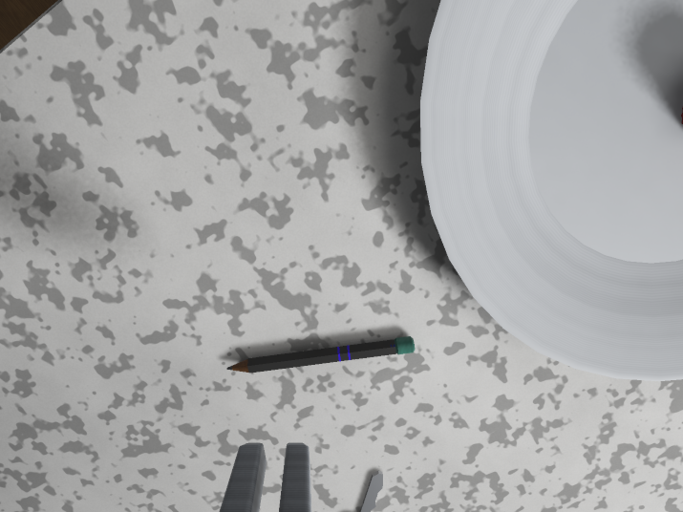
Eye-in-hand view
| depth at the spot at (419, 233) | 175 mm |
| dist the pencil seen at (326, 355) to the spot at (319, 295) | 29 mm |
| farther of the spot at (319, 295) and the spot at (369, 486) | the spot at (369, 486) |
| camera depth of the pencil seen at (326, 355) | 184 mm |
| camera depth of the spot at (277, 436) | 206 mm |
| the spot at (628, 233) depth value | 173 mm |
| d(the spot at (277, 436), the spot at (628, 233)) | 196 mm |
| the spot at (369, 486) distance from the spot at (106, 1) | 255 mm |
